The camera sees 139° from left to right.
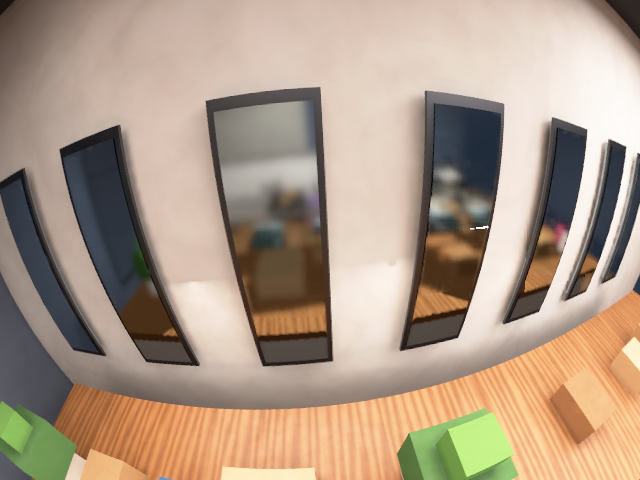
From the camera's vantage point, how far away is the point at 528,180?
1114mm

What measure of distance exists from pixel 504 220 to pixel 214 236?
4.917 ft

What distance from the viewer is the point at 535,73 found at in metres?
0.849

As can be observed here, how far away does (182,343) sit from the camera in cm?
129.4

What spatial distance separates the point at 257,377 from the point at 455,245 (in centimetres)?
145.6

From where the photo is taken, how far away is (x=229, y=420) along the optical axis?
3.519 feet

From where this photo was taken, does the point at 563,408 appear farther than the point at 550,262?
No

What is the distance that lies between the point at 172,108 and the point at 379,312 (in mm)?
1412

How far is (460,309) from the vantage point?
1346 millimetres

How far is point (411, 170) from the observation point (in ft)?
3.466

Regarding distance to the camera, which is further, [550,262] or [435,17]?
[550,262]

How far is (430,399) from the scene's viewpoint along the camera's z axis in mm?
1122

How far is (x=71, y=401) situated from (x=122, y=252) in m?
1.224

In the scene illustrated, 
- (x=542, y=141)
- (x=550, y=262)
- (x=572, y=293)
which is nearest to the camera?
(x=542, y=141)

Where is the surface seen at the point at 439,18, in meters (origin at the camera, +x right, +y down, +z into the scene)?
(0.509, -0.944, 0.757)

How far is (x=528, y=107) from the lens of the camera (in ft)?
3.068

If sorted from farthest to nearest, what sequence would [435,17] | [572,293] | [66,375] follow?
[66,375] > [572,293] > [435,17]

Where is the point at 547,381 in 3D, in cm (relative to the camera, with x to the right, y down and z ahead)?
(136.9, 85.2, 99.4)

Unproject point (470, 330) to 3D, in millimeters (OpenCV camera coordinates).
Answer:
(1061, 638, 1570)

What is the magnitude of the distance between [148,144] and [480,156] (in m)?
1.430

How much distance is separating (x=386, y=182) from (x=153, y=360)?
1746 mm

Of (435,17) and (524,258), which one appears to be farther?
(524,258)

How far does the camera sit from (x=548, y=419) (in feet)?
2.574
